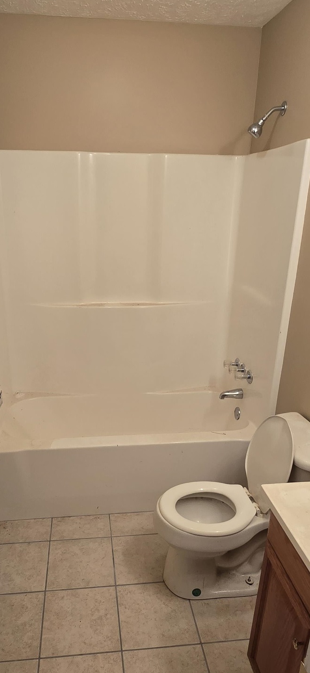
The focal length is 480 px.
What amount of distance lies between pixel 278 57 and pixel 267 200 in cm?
66

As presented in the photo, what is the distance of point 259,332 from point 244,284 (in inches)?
14.2

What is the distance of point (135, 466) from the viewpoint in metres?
2.36

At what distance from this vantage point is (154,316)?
9.56 feet

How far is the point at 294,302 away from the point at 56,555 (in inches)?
62.9

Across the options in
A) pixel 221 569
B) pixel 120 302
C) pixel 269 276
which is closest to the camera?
pixel 221 569

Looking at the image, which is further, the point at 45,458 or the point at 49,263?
the point at 49,263

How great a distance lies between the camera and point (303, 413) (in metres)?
2.12

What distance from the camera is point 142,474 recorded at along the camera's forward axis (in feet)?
7.83

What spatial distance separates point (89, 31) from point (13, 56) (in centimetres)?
40

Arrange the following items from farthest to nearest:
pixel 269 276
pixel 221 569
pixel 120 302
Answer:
pixel 120 302
pixel 269 276
pixel 221 569

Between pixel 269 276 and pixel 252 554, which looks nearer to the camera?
pixel 252 554

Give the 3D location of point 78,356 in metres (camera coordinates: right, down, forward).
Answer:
(-0.47, 0.13, 2.90)

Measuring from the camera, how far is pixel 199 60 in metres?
2.63

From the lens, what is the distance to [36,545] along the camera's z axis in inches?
86.3

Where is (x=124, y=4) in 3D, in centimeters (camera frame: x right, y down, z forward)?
(-14, -152, 232)

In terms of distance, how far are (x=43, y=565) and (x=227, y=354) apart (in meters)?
1.62

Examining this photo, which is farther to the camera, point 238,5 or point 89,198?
point 89,198

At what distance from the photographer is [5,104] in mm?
2527

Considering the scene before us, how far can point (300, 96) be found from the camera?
2.17 m

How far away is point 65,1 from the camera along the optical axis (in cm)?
226

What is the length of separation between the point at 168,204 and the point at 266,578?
81.0 inches

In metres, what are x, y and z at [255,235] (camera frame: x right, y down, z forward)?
(0.53, -0.52, 2.59)
